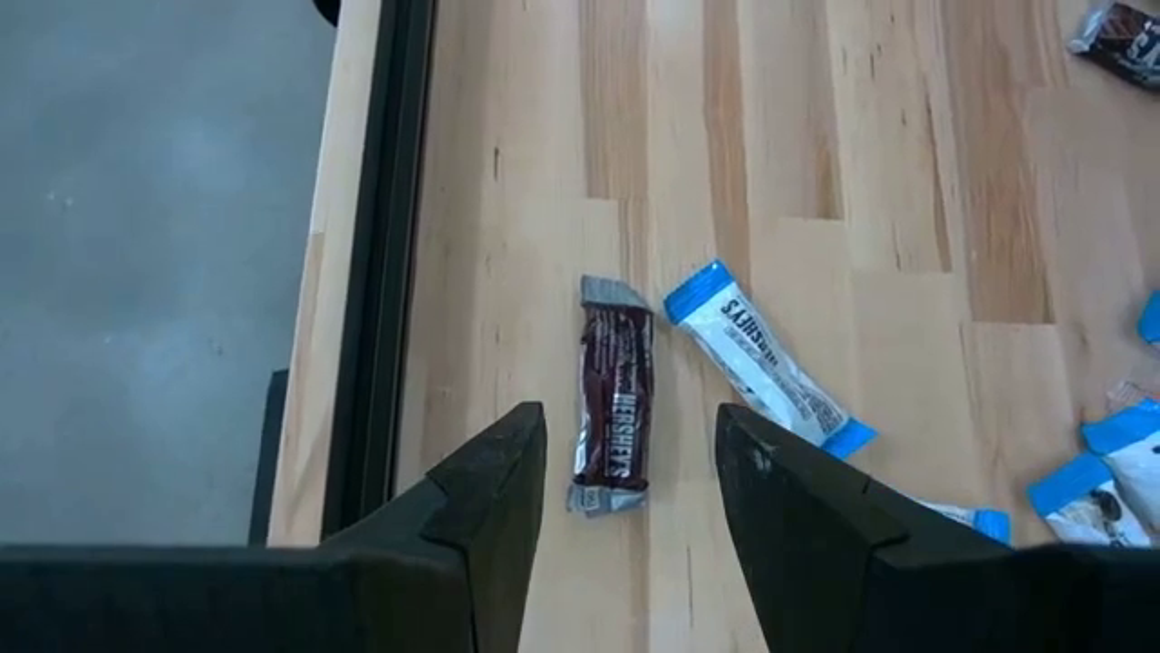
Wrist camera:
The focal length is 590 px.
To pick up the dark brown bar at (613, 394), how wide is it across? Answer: 1.0 inches.
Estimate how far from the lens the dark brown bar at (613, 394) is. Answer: 8.7 inches.
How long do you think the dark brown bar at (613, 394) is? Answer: 3.5 inches.
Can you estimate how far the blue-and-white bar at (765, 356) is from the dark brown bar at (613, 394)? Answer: 2.3 inches.
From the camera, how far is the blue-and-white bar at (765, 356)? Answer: 8.7 inches.
